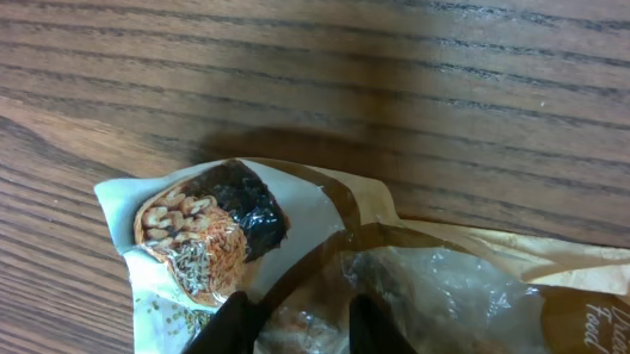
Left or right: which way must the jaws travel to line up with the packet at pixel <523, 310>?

right

